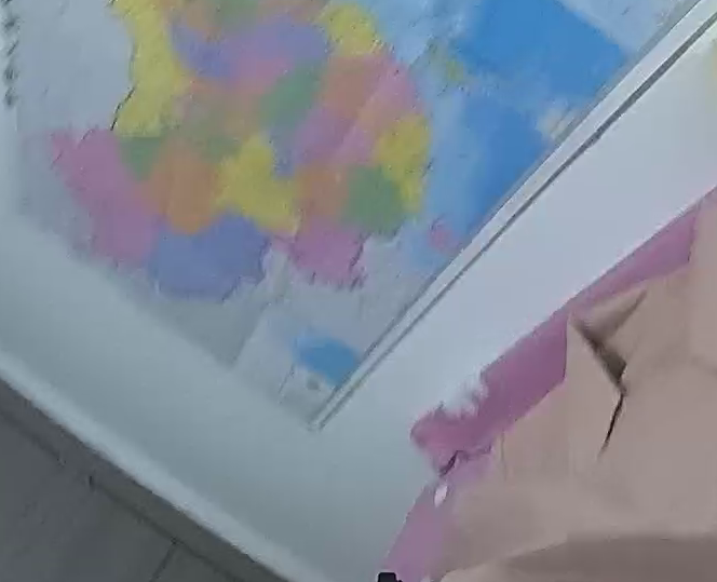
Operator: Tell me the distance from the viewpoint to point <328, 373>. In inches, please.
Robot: I'd estimate 36 inches.
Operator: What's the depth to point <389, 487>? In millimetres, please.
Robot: 1055 millimetres or so.
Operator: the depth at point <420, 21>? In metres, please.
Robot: Roughly 0.50 metres.
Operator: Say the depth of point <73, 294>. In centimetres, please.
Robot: 110 centimetres.
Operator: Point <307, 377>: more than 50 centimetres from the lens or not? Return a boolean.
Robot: true
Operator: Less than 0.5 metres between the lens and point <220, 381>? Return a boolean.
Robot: false
